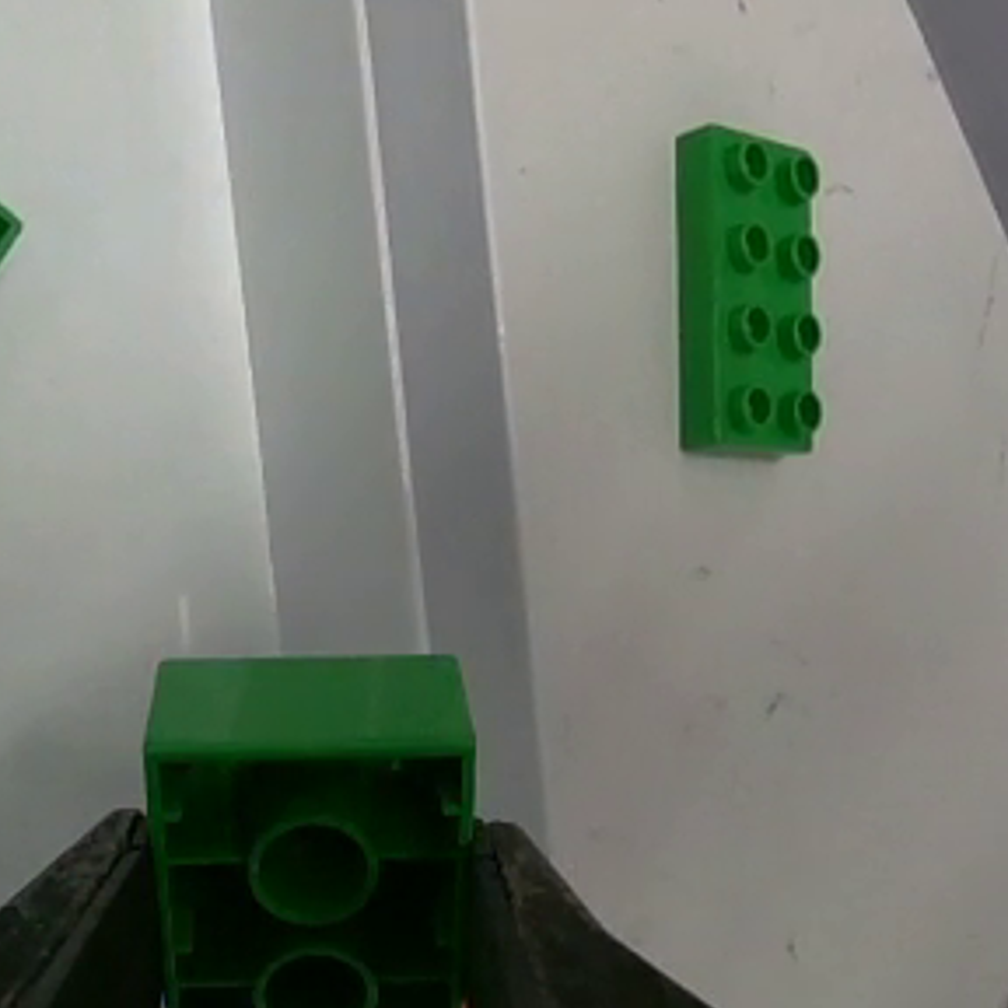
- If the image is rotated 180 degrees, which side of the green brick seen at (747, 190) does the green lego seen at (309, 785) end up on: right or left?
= right
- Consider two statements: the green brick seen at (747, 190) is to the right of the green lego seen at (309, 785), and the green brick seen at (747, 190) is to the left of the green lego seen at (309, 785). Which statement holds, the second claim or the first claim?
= the first claim
